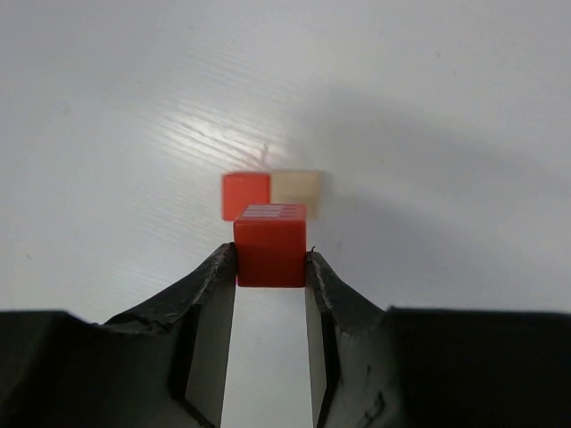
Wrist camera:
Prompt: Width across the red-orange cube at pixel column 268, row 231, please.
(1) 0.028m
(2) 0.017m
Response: 1

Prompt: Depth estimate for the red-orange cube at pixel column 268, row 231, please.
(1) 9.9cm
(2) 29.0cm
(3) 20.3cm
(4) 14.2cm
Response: 4

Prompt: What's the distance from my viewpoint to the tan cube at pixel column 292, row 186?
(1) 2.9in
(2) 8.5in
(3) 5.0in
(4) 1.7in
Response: 2

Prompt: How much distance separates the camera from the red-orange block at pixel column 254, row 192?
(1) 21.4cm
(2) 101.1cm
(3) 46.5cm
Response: 1

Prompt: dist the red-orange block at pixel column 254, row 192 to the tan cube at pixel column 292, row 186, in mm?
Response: 23mm

